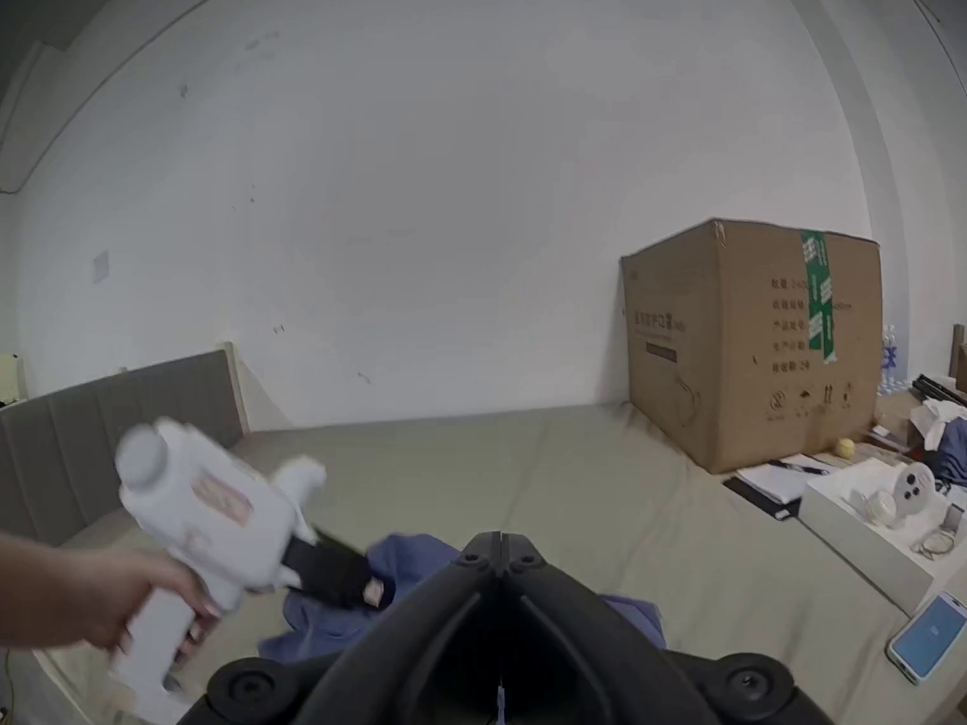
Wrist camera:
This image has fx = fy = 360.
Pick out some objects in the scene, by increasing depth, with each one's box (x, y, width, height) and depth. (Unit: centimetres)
1. white paper: [737, 454, 97, 50], 49.5 cm
2. large cardboard box: [622, 220, 260, 252], 56.9 cm

